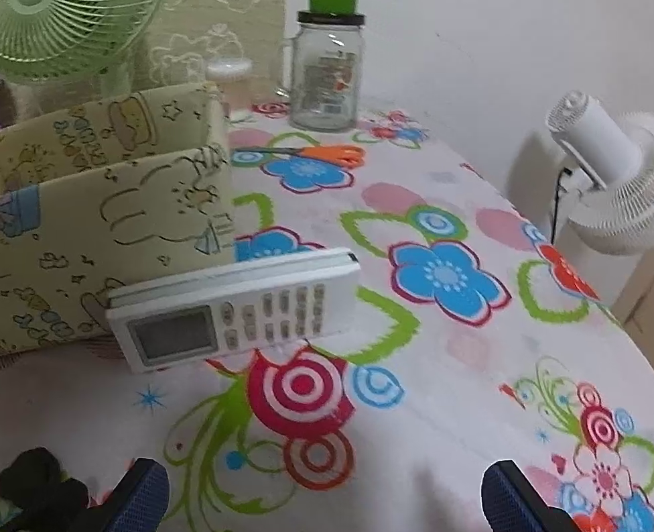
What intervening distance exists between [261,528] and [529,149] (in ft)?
2.608

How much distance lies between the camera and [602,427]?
0.176m

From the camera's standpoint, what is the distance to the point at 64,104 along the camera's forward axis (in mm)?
453

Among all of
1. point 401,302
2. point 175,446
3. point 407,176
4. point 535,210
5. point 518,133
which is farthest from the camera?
point 535,210

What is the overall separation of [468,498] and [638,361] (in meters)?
0.172

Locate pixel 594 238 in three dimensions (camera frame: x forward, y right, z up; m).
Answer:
(0.587, 0.442, 0.068)

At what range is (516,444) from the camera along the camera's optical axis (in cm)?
16.9

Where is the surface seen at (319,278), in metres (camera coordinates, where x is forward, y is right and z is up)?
(0.190, -0.004, -0.006)

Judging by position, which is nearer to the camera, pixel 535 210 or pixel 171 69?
pixel 171 69

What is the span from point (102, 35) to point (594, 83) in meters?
0.822

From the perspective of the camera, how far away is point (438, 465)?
16.0 centimetres

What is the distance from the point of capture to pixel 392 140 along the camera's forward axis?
45.0 centimetres

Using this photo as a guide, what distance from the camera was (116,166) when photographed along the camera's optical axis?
15.2 centimetres

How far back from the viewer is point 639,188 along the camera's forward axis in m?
0.506

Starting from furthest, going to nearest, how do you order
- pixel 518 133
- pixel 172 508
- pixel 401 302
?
1. pixel 518 133
2. pixel 401 302
3. pixel 172 508

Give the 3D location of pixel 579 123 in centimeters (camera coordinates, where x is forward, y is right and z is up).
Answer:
(51.0, 36.8, 23.2)

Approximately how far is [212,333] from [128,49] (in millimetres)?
284

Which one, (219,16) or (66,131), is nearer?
(66,131)

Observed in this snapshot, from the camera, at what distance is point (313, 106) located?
1.426ft

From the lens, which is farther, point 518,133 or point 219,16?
point 518,133

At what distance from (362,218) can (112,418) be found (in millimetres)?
219

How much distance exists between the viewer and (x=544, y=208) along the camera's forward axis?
82.7 centimetres

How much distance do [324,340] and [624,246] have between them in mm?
583
